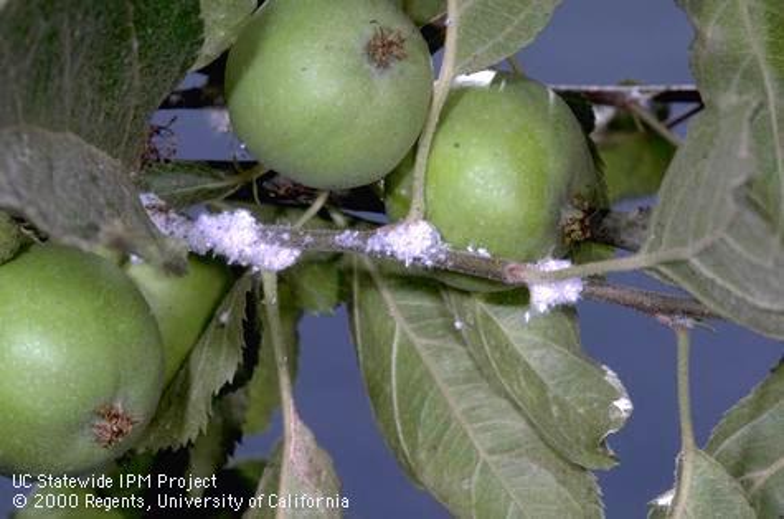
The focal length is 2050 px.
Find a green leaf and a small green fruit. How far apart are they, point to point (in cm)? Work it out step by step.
Green leaf: at (543, 372), depth ~ 44.0 cm
Small green fruit: at (500, 169), depth ~ 41.9 cm
Gap across the image ~ 4.4 cm
Depth gap = 44.0 - 41.9 = 2.1 cm
Total distance = sqrt(gap across the image**2 + depth gap**2) = sqrt(4.4**2 + 2.1**2) = 4.9 cm
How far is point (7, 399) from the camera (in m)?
0.393
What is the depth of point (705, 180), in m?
0.366
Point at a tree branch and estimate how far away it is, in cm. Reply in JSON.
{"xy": [413, 257], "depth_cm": 41.6}
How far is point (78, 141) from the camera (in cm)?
36.1
